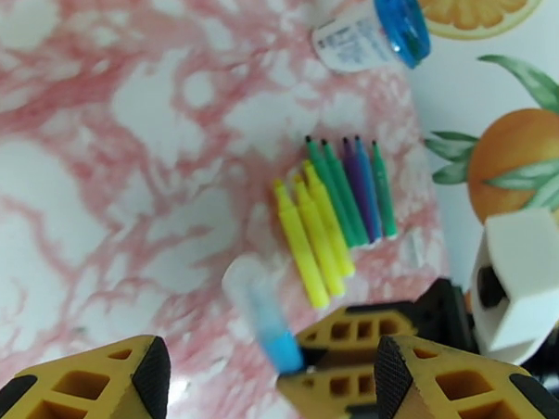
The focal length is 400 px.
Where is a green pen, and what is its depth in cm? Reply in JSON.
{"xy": [377, 162], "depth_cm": 46.6}
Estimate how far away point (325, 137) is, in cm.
39.9
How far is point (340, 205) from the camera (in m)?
0.371
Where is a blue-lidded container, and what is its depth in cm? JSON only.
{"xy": [382, 31], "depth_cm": 35.3}
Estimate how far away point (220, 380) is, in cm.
24.0
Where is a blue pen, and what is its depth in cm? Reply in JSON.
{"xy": [372, 219], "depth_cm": 41.8}
